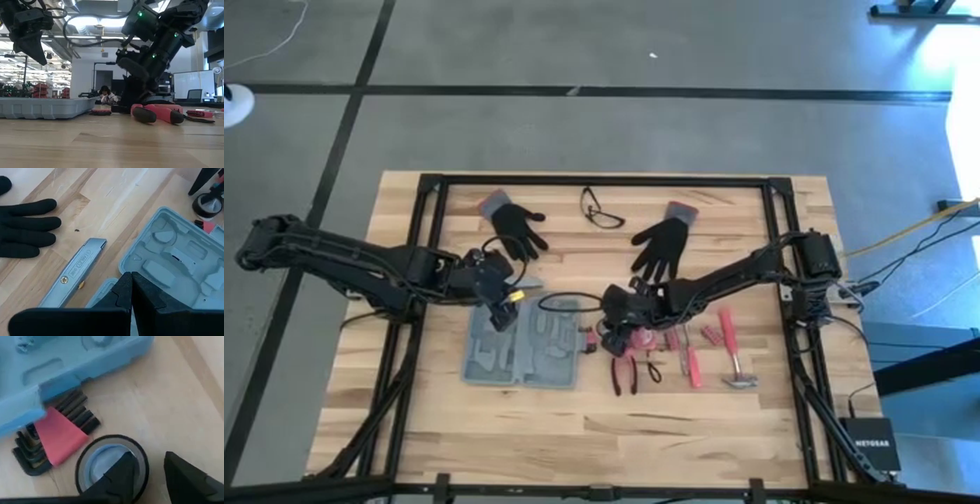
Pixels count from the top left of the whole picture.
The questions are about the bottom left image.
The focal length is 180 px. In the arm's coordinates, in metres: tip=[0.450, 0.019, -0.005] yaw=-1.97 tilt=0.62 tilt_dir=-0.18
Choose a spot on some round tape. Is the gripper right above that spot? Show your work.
Round tape: pixel (86, 463)
Spot straight below the gripper: (150, 463)
Offset right in the picture ≈ -0.039 m
Offset up in the picture ≈ 0.000 m
Picture right, in the arm's axes = (cos(yaw), sin(yaw)) = (cos(-1.97), sin(-1.97)) = (-0.389, -0.921)
Picture up, in the arm's axes = (-sin(yaw), cos(yaw)) = (0.921, -0.389)
Move = offset right · picture right + offset up · picture up = -0.039 · (-0.389, -0.921) + 0.000 · (0.921, -0.389) = (0.015, 0.036) m
Goal = tip + move = (0.450, 0.019) + (0.015, 0.036) = (0.465, 0.055) m
Distance to move = √(0.015² + 0.036²) = 0.039 m
Lined up (within 0.02 m)? 0.039 ≥ 0.02, so no
